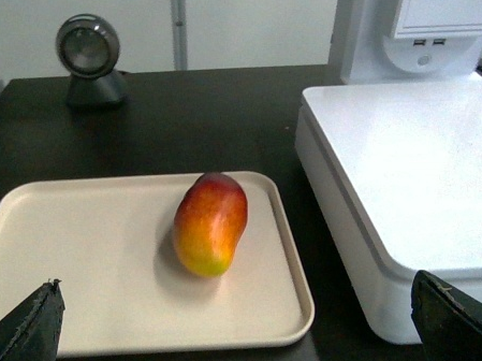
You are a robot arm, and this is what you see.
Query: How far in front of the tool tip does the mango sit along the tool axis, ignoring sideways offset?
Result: Approximately 23.2 centimeters
